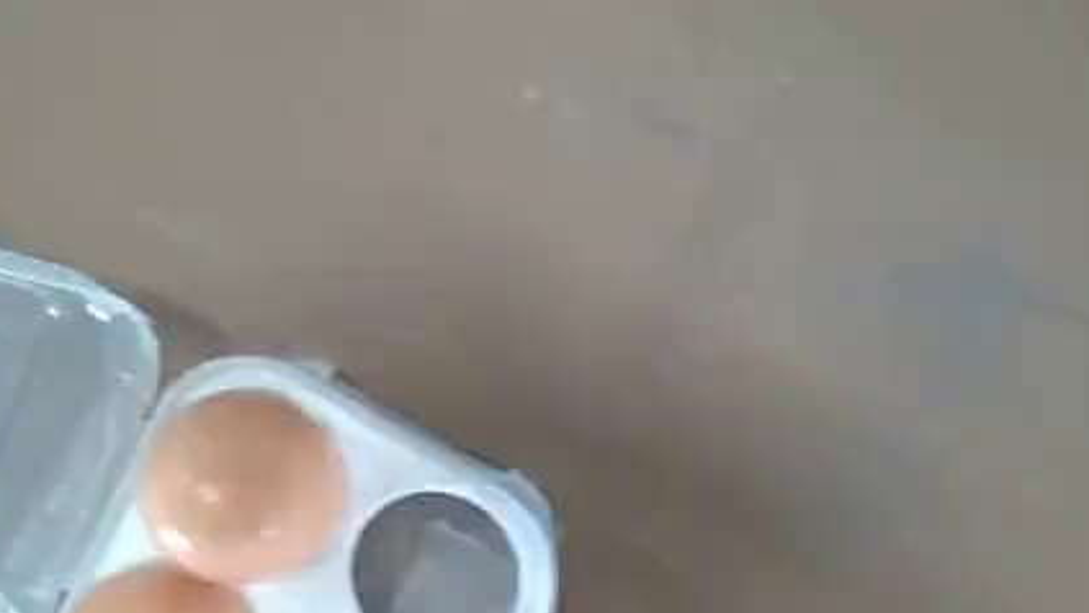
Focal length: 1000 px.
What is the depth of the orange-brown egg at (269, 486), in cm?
21.1
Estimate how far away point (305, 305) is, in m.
0.256
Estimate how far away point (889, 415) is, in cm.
24.5
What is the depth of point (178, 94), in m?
0.252
